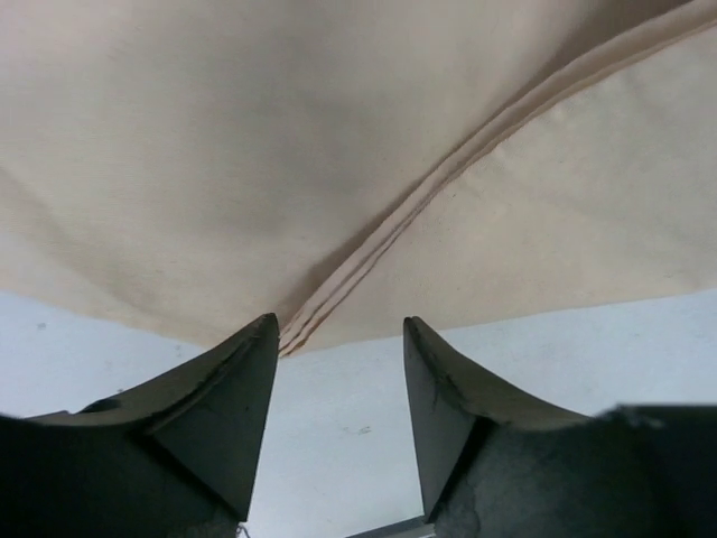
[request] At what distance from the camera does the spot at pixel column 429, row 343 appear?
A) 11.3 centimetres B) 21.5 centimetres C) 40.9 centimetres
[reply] A) 11.3 centimetres
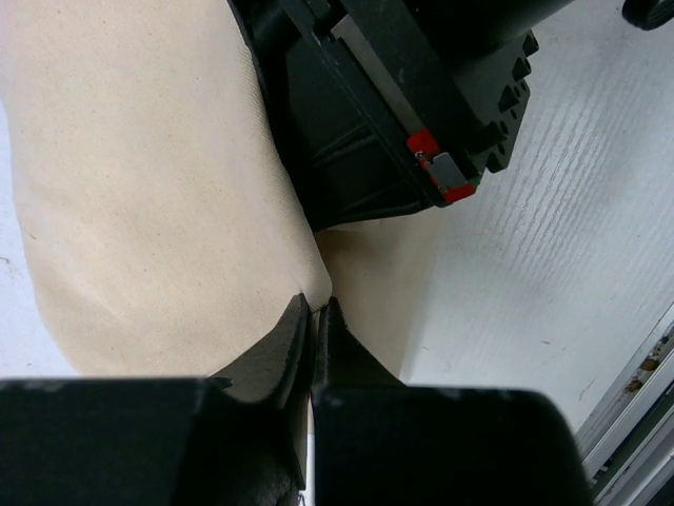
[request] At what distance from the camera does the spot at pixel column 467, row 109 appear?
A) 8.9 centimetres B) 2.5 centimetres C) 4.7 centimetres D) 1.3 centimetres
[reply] A) 8.9 centimetres
